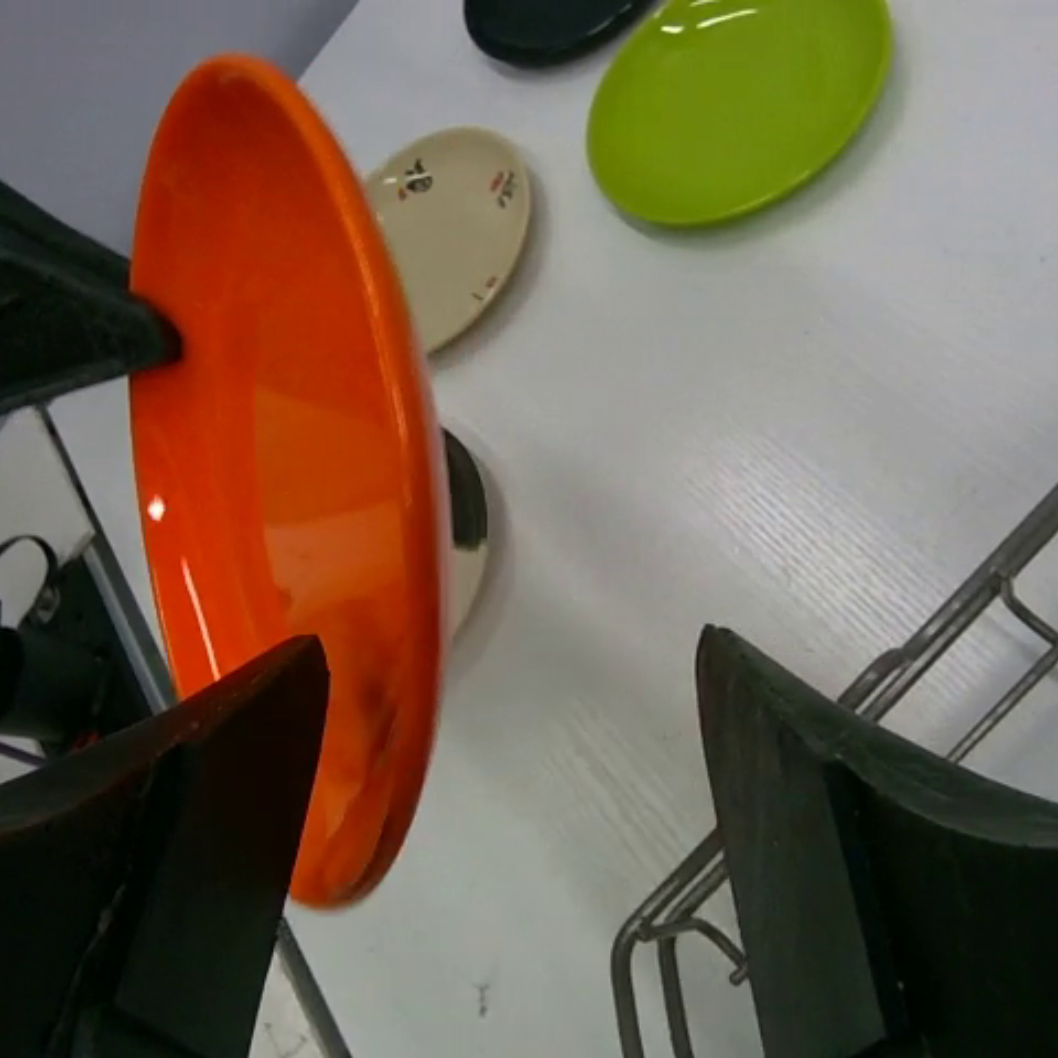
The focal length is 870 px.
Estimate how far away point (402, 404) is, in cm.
10.5
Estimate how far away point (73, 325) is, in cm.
20.1
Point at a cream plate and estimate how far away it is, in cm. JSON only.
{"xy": [452, 199], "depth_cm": 51.0}
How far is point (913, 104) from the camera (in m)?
0.38
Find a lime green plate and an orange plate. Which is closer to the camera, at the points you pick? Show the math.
Lime green plate: at (726, 100), depth ≈ 42.8 cm
Orange plate: at (289, 483), depth ≈ 18.0 cm
Compare the depths: 18.0 < 42.8
Closer: orange plate
